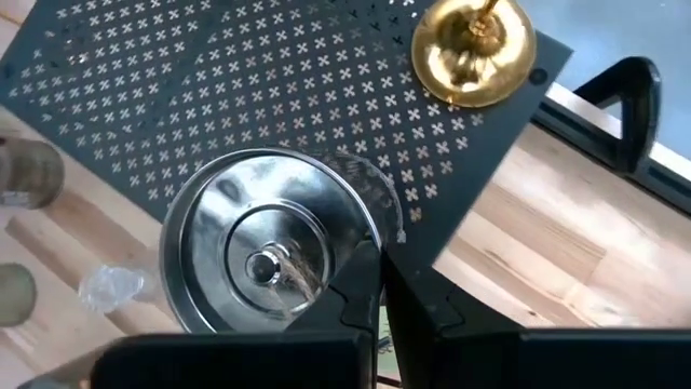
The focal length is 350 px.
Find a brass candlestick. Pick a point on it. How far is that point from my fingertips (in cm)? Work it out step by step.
Where the fingertips would meet: pixel (385, 255), depth: about 10.9 cm
Brass candlestick: pixel (473, 38), depth: about 17.8 cm
Forward = object depth - fingertip depth = 17.8 - 10.9 = 6.9 cm
Right of the fingertips: about 5.2 cm
Down from the fingertips: about -9.9 cm
Straight-line distance = sqrt(forward^2 + right^2 + down^2) = sqrt(6.9^2 + 5.2^2 + (-9.9)^2) = 13.1 cm
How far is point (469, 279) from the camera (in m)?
0.325
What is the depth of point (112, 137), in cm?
22.9
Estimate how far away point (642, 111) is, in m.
0.278
